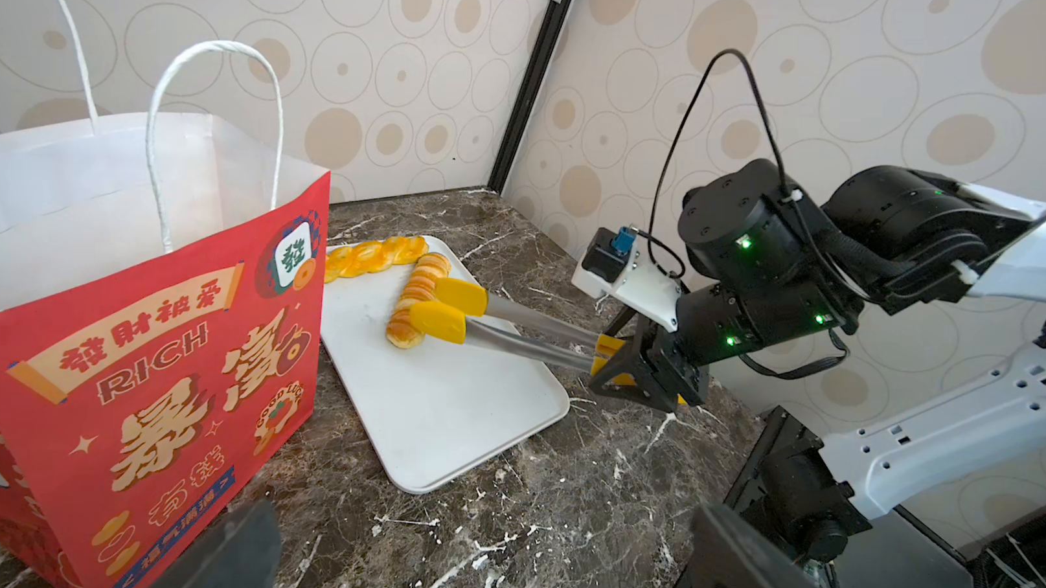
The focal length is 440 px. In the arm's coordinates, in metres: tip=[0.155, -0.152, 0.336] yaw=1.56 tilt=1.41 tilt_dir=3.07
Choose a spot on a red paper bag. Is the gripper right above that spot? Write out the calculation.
Red paper bag: pixel (136, 327)
Where the gripper would land: below the picture
Offset right in the picture ≈ -0.149 m
Offset up in the picture ≈ 0.113 m
Picture right, in the arm's axes = (cos(yaw), sin(yaw)) = (cos(1.56), sin(1.56)) = (0.011, 1.000)
Picture up, in the arm's axes = (-sin(yaw), cos(yaw)) = (-1.000, 0.011)
Move = offset right × picture right + offset up × picture up = -0.149 × (0.011, 1.000) + 0.113 × (-1.000, 0.011) = (-0.115, -0.148) m
Goal = tip + move = (0.155, -0.152) + (-0.115, -0.148) = (0.040, -0.300) m
Distance to move = √((-0.115)² + (-0.148)²) = 0.187 m
Lined up (within 0.02 m)? 0.187 ≥ 0.02, so no
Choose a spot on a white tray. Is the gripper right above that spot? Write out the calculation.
White tray: pixel (458, 415)
Where the gripper would land: below the picture
Offset right in the picture ≈ 0.075 m
Offset up in the picture ≈ 0.283 m
Picture right, in the arm's axes = (cos(yaw), sin(yaw)) = (cos(1.56), sin(1.56)) = (0.011, 1.000)
Picture up, in the arm's axes = (-sin(yaw), cos(yaw)) = (-1.000, 0.011)
Move = offset right × picture right + offset up × picture up = 0.075 × (0.011, 1.000) + 0.283 × (-1.000, 0.011) = (-0.282, 0.078) m
Goal = tip + move = (0.155, -0.152) + (-0.282, 0.078) = (-0.127, -0.074) m
Distance to move = √((-0.282)² + 0.078²) = 0.293 m
Lined up (within 0.02 m)? 0.293 ≥ 0.02, so no
